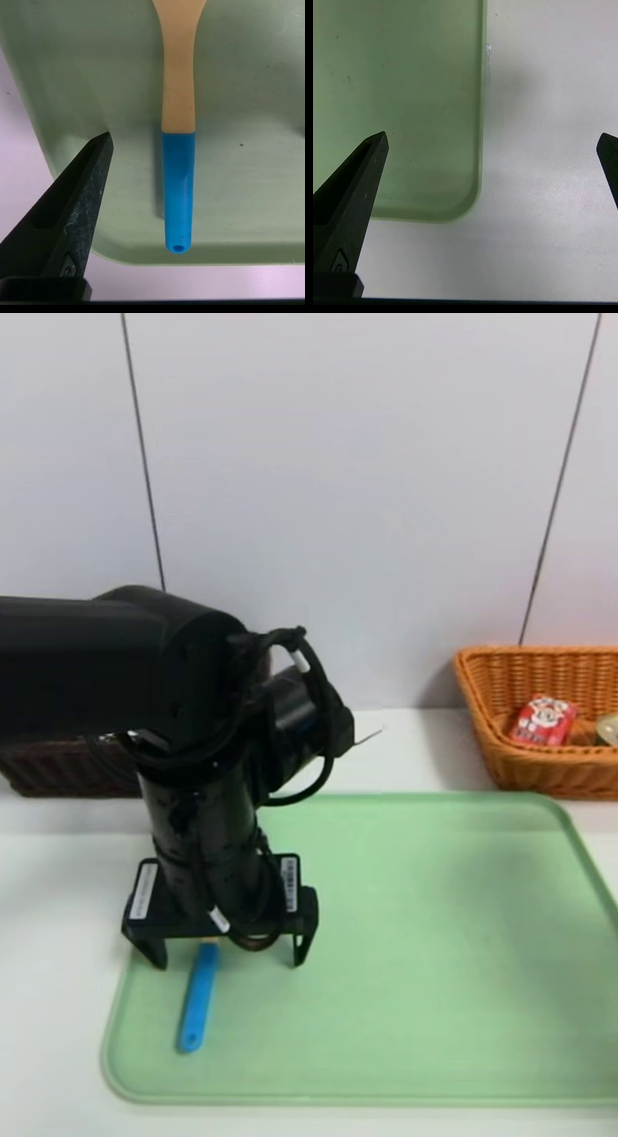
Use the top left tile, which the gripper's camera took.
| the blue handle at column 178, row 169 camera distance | 12.0 centimeters |
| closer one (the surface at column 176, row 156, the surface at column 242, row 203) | The surface at column 176, row 156 |
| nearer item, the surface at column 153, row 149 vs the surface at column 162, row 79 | The surface at column 162, row 79 |
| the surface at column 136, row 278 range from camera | 21.5 centimeters |
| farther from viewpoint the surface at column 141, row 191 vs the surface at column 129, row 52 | The surface at column 141, row 191 |
